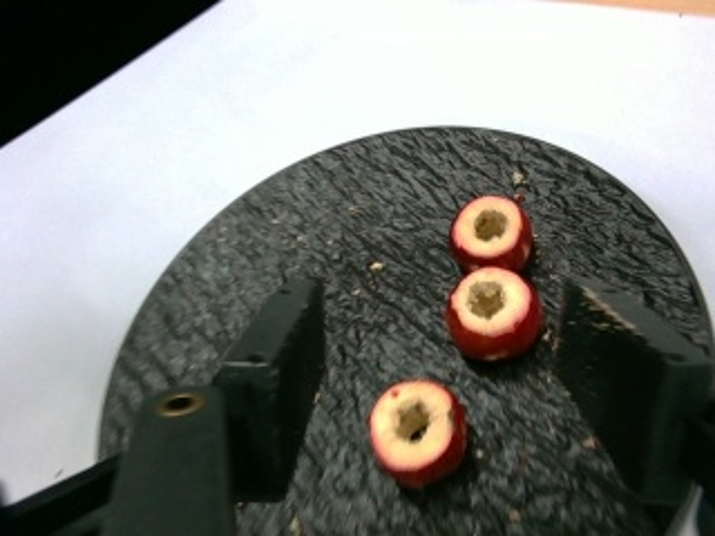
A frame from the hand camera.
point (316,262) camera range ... 212 mm
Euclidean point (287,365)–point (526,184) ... 147 mm
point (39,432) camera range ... 223 mm
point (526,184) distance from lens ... 190 mm
